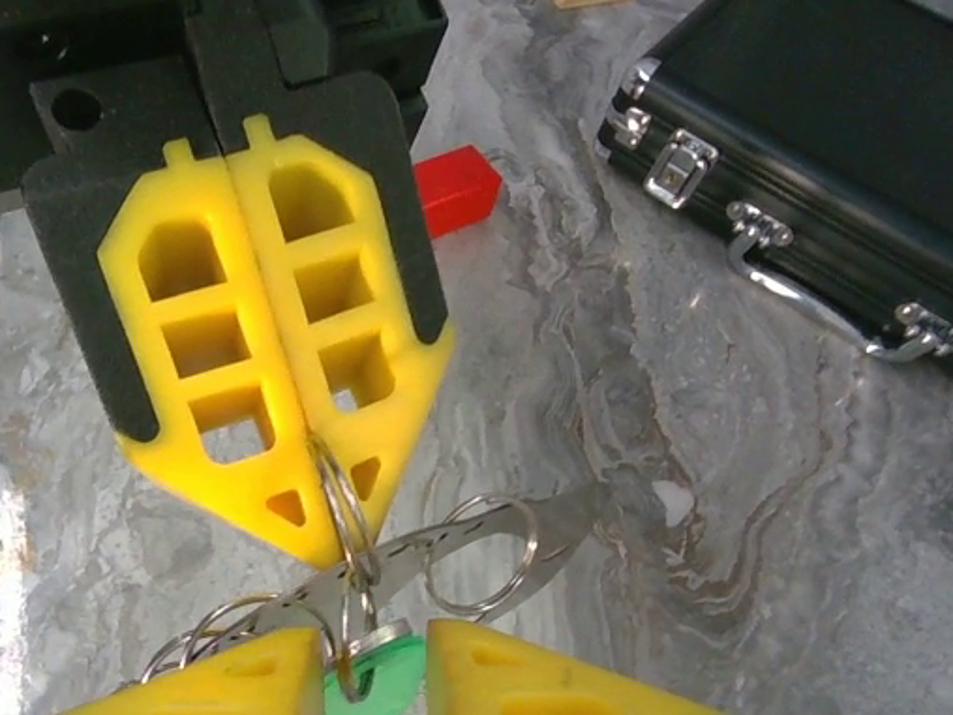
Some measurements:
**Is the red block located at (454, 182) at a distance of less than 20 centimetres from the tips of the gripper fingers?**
No

